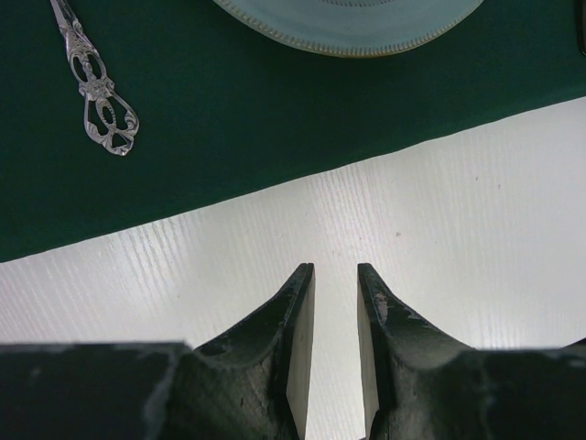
closer_to_gripper the green cloth at pixel (x=262, y=114) vs the ornate silver fork at pixel (x=95, y=84) ... The green cloth.
